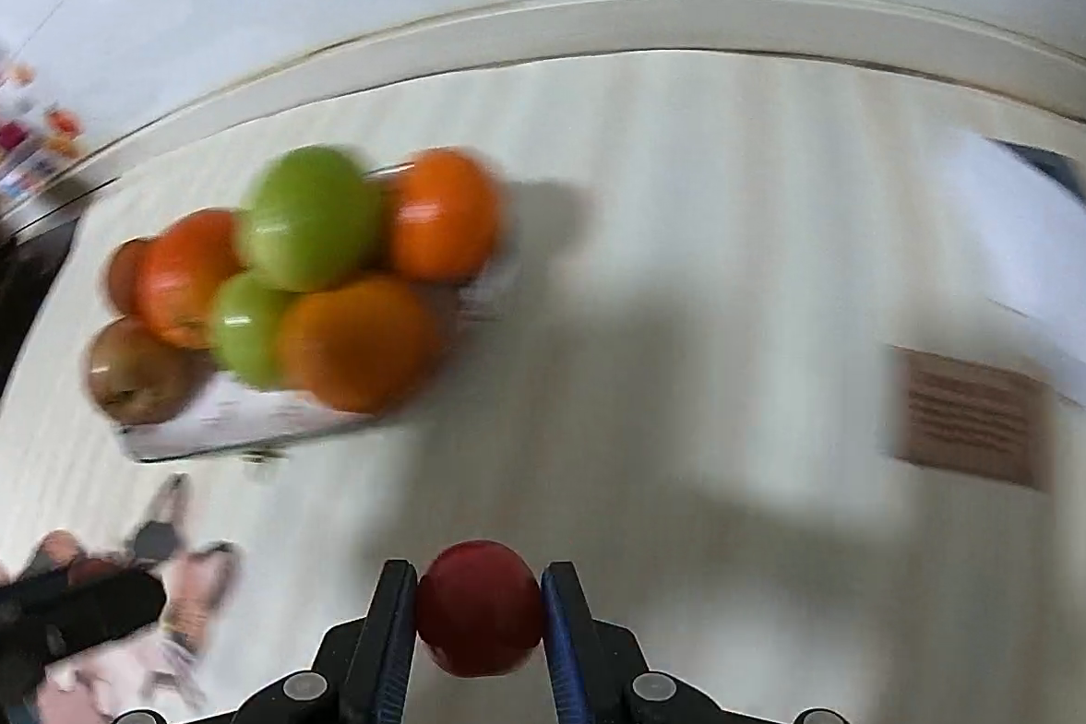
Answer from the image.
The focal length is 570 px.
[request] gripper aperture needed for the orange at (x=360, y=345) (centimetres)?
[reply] Approximately 6.6 cm.
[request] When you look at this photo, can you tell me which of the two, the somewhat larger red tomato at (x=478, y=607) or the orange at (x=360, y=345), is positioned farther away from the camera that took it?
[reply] The orange.
